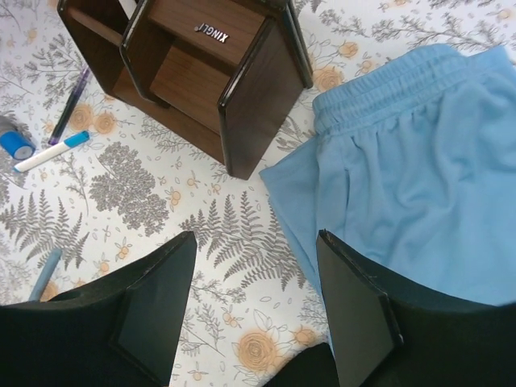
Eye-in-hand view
(1) Compute the lateral displacement of the organizer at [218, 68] from the center of the fingertips. Give it in cm.
Solution: 3.4 to the left
(2) Is the light blue cloth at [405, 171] inside 40 centimetres of the manipulator's finger tips?
Solution: Yes
(3) Left or right of the claw is the white pen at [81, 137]?
Solution: left
